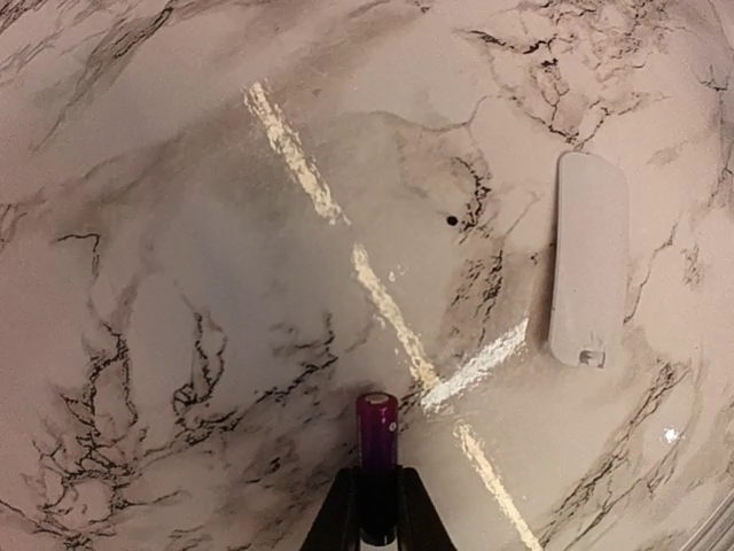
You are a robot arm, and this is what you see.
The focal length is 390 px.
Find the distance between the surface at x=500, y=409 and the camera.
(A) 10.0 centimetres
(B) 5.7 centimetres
A
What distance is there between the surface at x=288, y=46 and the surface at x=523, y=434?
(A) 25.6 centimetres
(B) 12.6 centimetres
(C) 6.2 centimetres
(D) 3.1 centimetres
B
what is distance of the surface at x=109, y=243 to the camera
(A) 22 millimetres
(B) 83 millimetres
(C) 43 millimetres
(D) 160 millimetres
B
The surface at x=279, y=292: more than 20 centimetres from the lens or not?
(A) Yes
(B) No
B
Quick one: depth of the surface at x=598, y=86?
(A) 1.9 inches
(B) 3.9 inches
B
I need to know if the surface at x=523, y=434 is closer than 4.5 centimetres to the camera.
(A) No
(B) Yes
A
